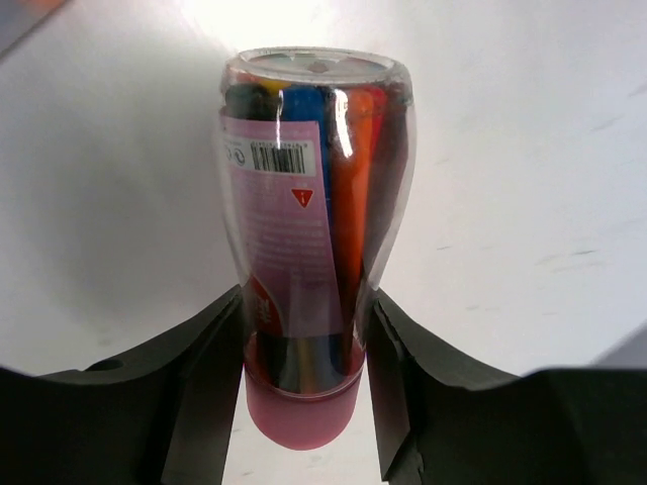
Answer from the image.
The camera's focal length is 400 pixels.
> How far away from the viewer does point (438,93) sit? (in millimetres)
213
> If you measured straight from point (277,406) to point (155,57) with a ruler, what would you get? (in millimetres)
145
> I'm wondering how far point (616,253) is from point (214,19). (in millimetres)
358
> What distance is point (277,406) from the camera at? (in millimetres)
126
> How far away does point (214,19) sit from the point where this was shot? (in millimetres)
163
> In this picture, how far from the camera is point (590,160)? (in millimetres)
276
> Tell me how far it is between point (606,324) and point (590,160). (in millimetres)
199
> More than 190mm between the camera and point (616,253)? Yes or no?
Yes
